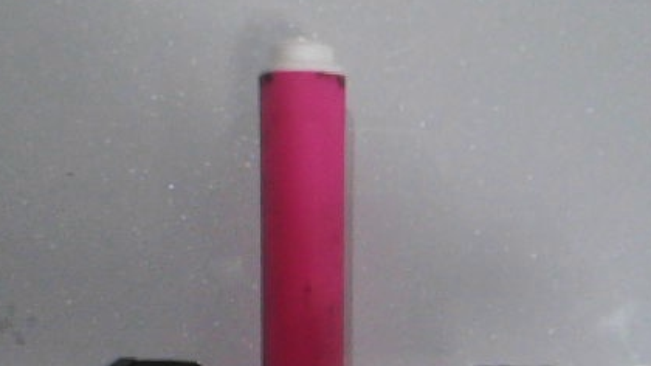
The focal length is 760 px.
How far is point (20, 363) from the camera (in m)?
0.147
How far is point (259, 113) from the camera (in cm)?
14.0
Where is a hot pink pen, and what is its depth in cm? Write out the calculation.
Position in the image: (303, 96)
Endpoints: (264, 314), (343, 314)
Apparent span = 343 - 264 = 79 px
Actual span ≈ 1.4 cm
Distance = focal length × actual span / apparent span = 760 × 1.4 / 79 = 13.5 cm
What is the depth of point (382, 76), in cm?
13.8
